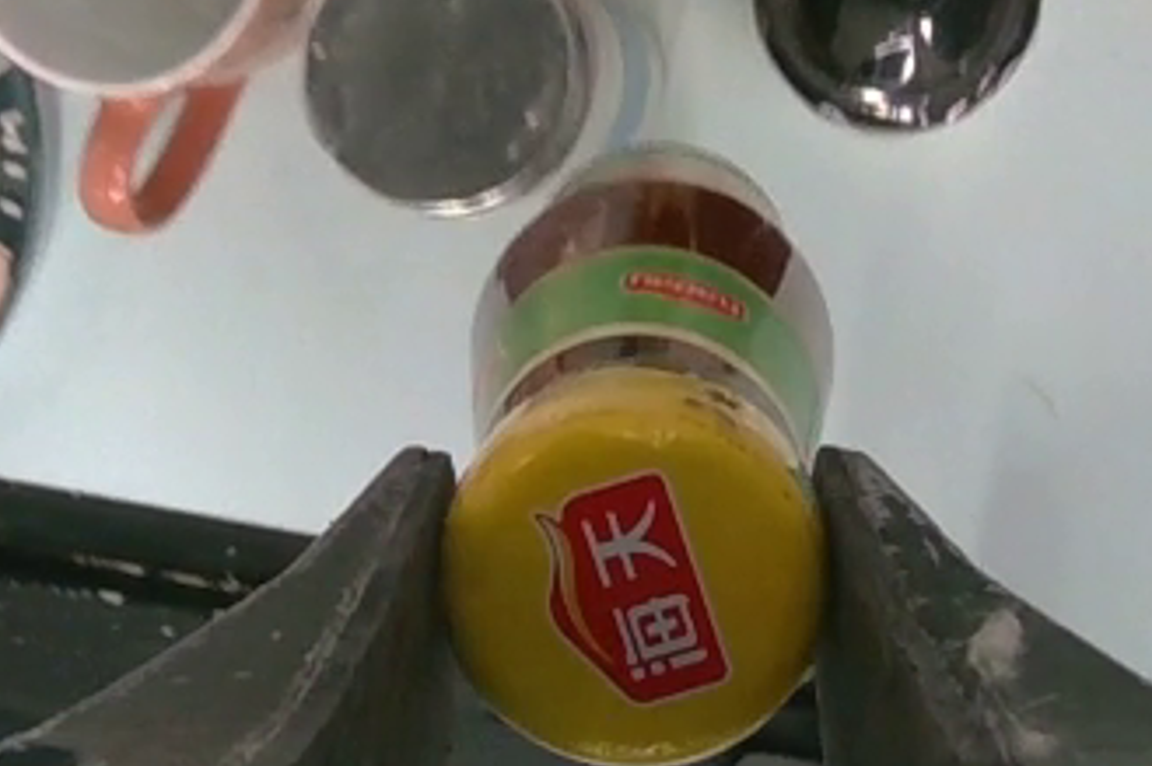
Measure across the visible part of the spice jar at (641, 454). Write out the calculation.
Real size ≈ 2.8 cm
Edges: (481, 450), (807, 460)
Size in pixels = √((807 - 481)² + (460 - 450)²) = 326 px
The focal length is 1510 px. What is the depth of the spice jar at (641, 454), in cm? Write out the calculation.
Distance from the camera = focal length · real size / size in pixels = 1510 · 2.8 / 326 = 13.0 cm
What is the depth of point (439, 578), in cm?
11.9
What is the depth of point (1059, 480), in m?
0.442
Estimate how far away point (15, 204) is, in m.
0.447
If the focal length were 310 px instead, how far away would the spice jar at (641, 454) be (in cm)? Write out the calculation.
Distance from the camera = focal length · real size / size in pixels = 310 · 2.8 / 326 = 2.7 cm
